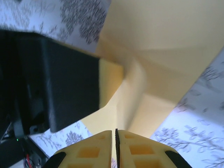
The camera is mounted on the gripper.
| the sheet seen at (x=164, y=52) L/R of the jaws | right |
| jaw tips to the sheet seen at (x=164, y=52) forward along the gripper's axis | 0.036 meters |
